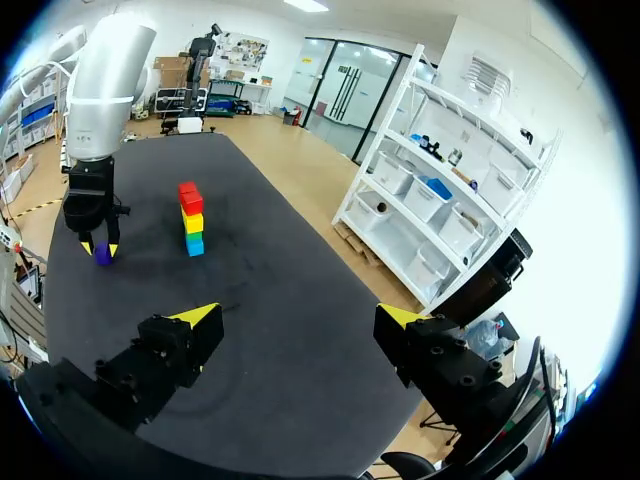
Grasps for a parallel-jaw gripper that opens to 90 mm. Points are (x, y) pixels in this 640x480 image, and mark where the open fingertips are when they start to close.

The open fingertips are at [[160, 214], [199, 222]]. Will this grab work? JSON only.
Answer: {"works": false, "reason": "slips"}

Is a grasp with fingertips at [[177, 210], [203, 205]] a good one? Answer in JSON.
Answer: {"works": true}

